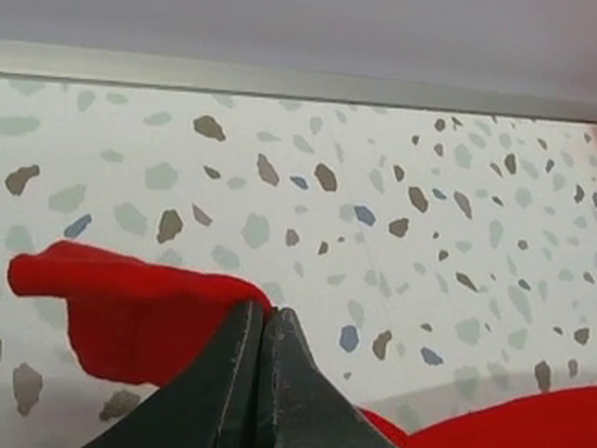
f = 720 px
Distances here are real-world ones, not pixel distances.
Point (x=542, y=351) and point (x=575, y=373) are 3.1 centimeters apart.
Point (x=333, y=63) and point (x=74, y=177) are 20.0 centimeters apart.
Point (x=19, y=379) and point (x=155, y=79) are 18.1 centimeters apart.
